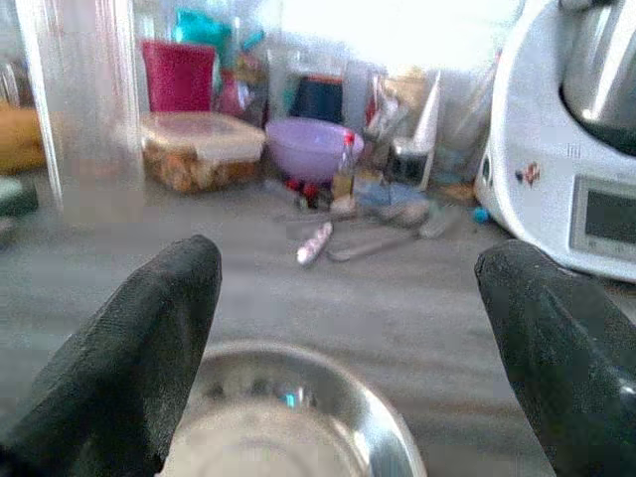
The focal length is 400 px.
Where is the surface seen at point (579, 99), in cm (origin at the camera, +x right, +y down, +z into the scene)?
(28.7, -14.5, 43.7)

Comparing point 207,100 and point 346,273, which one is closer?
point 346,273

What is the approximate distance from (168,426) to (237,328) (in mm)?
193

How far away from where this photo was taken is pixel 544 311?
0.232 feet

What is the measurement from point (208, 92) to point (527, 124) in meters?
0.416

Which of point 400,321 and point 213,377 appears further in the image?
point 400,321

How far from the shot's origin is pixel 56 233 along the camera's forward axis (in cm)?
34.2

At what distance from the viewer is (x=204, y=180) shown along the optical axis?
1.471ft

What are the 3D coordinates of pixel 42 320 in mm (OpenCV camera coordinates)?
(-170, 54, 248)

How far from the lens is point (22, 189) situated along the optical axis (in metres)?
0.365

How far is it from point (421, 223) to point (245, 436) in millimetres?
331

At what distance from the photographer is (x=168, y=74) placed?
52.9cm

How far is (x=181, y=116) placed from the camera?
0.495 metres

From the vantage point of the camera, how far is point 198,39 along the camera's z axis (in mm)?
595

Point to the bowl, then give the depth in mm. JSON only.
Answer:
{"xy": [288, 422], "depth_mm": 203}

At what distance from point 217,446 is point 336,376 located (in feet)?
0.222

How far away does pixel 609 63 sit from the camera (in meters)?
0.418

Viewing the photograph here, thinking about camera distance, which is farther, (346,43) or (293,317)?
(346,43)
